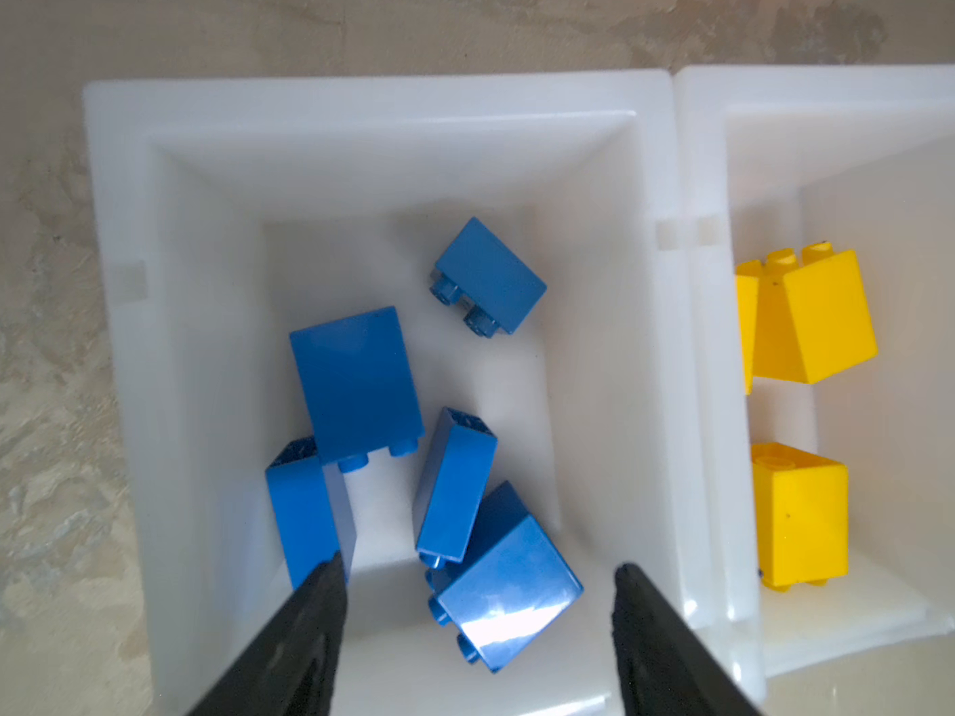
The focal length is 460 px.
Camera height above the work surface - 6.9 inches
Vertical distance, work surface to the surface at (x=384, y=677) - 0.9 inches
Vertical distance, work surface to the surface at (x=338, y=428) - 1.4 inches
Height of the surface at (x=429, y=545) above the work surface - 1.4 inches
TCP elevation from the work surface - 3.3 inches
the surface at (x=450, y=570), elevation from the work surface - 1.2 inches
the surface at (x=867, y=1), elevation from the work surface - 0.0 inches
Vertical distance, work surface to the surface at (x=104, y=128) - 3.2 inches
